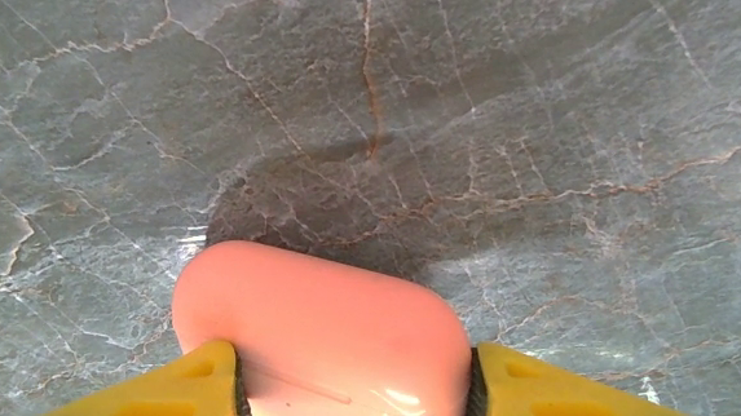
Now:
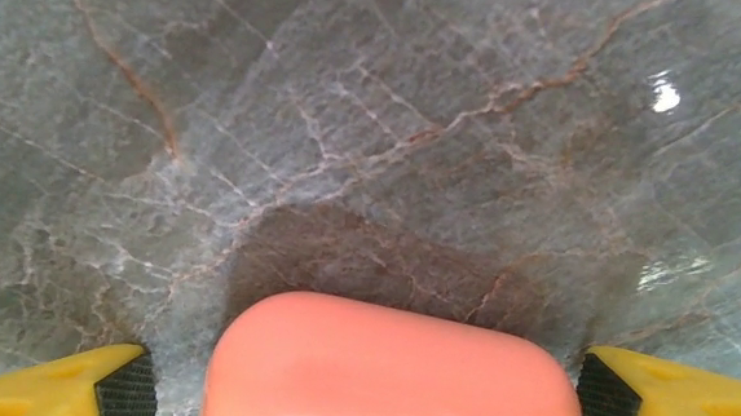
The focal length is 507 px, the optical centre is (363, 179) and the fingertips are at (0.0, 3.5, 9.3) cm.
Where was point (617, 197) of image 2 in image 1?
[640, 274]
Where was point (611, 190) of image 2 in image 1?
[638, 268]
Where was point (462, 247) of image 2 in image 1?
[527, 278]
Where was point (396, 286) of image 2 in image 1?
[470, 293]
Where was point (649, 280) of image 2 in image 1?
[637, 338]
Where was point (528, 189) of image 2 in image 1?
[588, 251]
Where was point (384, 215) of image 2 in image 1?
[488, 241]
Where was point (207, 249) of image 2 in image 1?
[353, 228]
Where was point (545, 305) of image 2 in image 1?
[562, 336]
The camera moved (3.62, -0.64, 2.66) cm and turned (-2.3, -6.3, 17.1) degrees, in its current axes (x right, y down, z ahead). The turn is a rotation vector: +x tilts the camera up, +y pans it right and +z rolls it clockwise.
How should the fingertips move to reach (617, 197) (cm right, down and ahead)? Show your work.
Same point in image 1: (640, 274)
Lens distortion: small
Corrected for the turn = (640, 274) rotated by (2.3, 6.3, -17.1) degrees = (730, 160)
Disparity in x = 730 − 617 = 113 px
Pixels from centre = 730 − 363 = 367 px
Depth = (focal length × move right − pixels from centre × move ahead) ÷ disparity = (507 × 3.62 − 367 × 2.66) ÷ 113 = (1835.34 − 976.22) ÷ 113 = 859.12 ÷ 113 = 7.6 cm
Right of the camera = (x − centre x) × depth ÷ focal length = (617 − 363) × 7.6 ÷ 507 = 3.8 cm
Down from the camera = (y − centre y) × depth ÷ focal length = (197 − 179) × 7.6 ÷ 507 = 0.3 cm
Offset = (right, down, depth) − fingertips = (3.8, 0.3, 7.6) − (0.0, 3.5, 9.3) = (3.8, -3.2, -1.7) cm
If I closed now, would that point be between the fingertips? no
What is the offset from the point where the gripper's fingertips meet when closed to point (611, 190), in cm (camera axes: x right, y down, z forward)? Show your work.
Same point in image 1: (638, 268)
Lens distortion: small
Corrected for the turn = (638, 268) rotated by (2.3, 6.3, -17.1) degrees = (726, 154)
Disparity in x = 726 − 611 = 115 px
Pixels from centre = 726 − 363 = 363 px
Depth = (focal length × move right − pixels from centre × move ahead) ÷ disparity = (507 × 3.62 − 363 × 2.66) ÷ 115 = (1835.34 − 965.58) ÷ 115 = 869.76 ÷ 115 = 7.6 cm
Right of the camera = (x − centre x) × depth ÷ focal length = (611 − 363) × 7.6 ÷ 507 = 3.7 cm
Down from the camera = (y − centre y) × depth ÷ focal length = (190 − 179) × 7.6 ÷ 507 = 0.2 cm
Offset = (right, down, depth) − fingertips = (3.7, 0.2, 7.6) − (0.0, 3.5, 9.3) = (3.7, -3.3, -1.7) cm
If I closed now, would that point be between the fingertips? no
